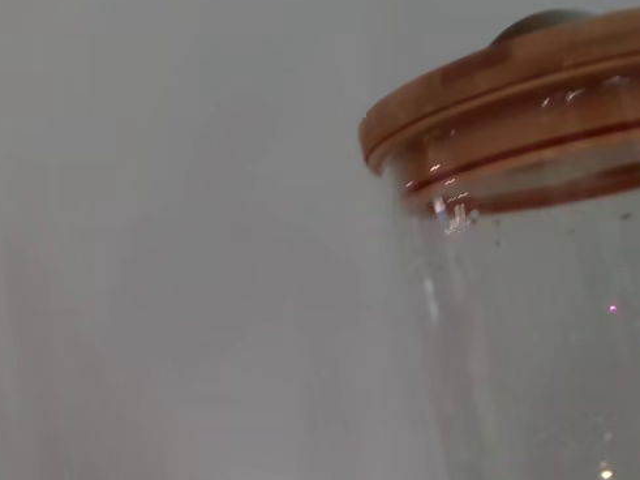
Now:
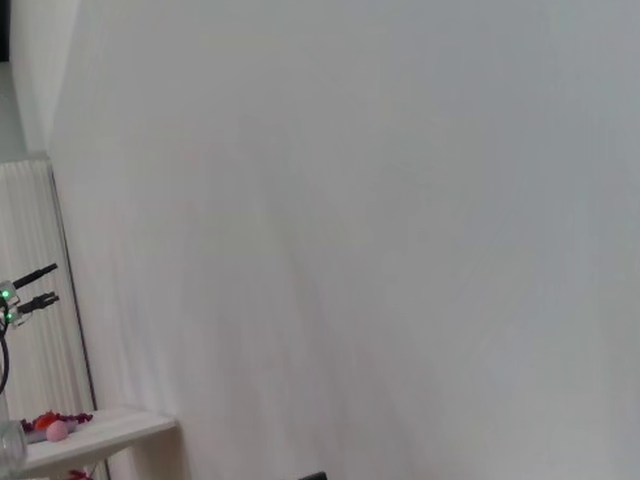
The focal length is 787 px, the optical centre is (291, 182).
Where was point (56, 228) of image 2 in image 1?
out of view
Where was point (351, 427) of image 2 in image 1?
out of view
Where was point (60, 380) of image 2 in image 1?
out of view
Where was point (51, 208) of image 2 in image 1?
out of view
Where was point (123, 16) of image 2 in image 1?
out of view
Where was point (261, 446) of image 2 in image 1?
out of view
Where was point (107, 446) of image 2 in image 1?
out of view
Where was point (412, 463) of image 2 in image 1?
out of view
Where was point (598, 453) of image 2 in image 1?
out of view
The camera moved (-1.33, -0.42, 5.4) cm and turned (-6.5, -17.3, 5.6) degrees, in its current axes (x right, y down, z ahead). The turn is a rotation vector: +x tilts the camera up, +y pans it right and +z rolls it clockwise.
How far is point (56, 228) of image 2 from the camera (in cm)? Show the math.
Same point in image 1: out of view, so can't triangulate
Depth ~ 351.3 cm
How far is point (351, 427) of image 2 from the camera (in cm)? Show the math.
Same point in image 1: out of view, so can't triangulate
Depth ~ 108.2 cm
